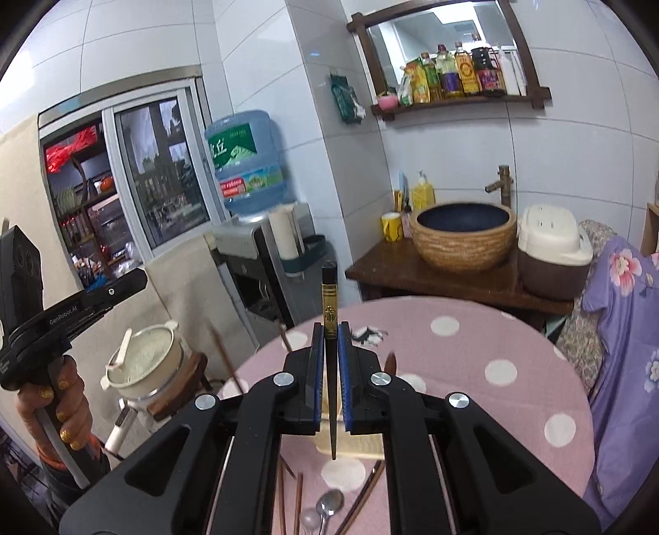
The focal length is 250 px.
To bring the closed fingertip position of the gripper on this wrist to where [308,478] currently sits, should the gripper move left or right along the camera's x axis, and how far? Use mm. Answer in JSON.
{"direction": "left", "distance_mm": 36}

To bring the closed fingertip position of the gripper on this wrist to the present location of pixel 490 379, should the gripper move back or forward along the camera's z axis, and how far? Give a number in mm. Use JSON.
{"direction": "forward", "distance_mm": 244}

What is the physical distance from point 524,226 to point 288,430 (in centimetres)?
68.5

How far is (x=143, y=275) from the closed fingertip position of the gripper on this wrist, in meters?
0.174

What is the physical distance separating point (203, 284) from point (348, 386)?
42.86 inches

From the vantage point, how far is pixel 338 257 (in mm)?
1017

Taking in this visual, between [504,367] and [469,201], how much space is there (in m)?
0.702

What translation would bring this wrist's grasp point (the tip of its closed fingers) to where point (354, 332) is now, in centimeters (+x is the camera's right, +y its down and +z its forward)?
(6.0, 12.8, 48.3)

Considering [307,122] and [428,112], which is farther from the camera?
[428,112]

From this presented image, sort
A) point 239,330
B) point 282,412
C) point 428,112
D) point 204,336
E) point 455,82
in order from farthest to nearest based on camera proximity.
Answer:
point 239,330, point 204,336, point 428,112, point 455,82, point 282,412

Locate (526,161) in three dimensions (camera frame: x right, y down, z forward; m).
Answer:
(0.749, -0.400, 0.689)

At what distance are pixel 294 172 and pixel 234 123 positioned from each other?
312 mm

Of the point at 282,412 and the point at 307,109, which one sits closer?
the point at 282,412

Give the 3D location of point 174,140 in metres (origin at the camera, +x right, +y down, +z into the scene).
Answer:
(-0.697, -0.561, 0.871)

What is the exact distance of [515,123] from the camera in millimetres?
647

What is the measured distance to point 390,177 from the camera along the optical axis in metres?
1.122

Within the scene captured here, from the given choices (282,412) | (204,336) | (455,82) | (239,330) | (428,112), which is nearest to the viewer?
(282,412)

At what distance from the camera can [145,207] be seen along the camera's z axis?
824mm

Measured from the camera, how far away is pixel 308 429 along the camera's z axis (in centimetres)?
6.3

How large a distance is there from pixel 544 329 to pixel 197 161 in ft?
4.719

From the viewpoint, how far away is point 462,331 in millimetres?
509

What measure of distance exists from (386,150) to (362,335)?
2.824 feet

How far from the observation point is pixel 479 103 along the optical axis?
0.698 m

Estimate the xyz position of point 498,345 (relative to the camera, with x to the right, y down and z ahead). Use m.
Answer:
(0.358, 0.171, 0.434)

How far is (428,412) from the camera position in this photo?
0.065 m

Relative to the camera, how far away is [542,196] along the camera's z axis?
2.310ft

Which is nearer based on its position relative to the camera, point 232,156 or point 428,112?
point 232,156
